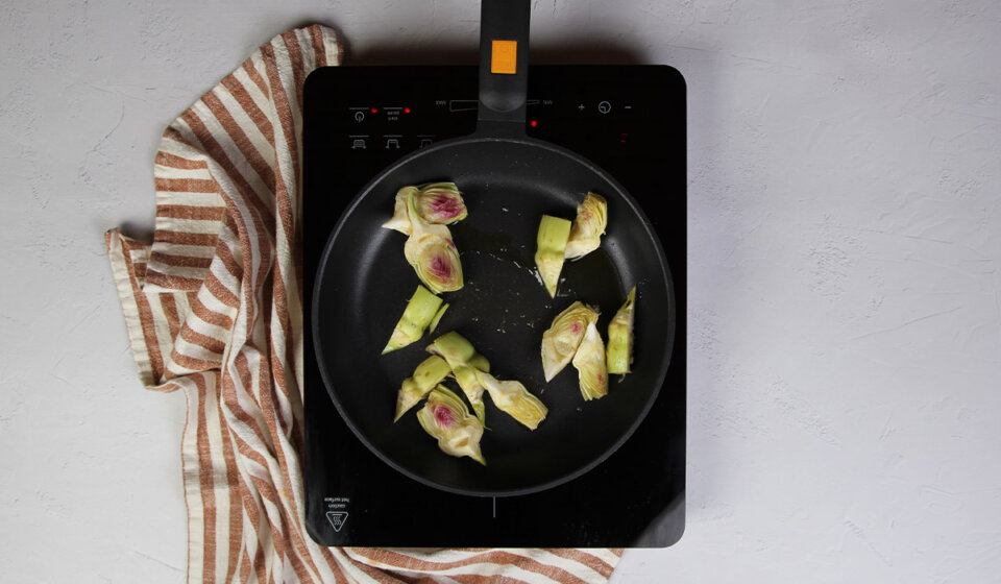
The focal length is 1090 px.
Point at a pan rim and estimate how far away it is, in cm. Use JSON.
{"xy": [660, 263], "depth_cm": 78.4}
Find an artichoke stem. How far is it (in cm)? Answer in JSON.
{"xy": [621, 337], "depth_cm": 81.1}
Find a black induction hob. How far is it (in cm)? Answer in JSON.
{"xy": [578, 124], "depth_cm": 81.2}
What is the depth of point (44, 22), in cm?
86.0
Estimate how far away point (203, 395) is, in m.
0.854
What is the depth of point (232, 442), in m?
0.855
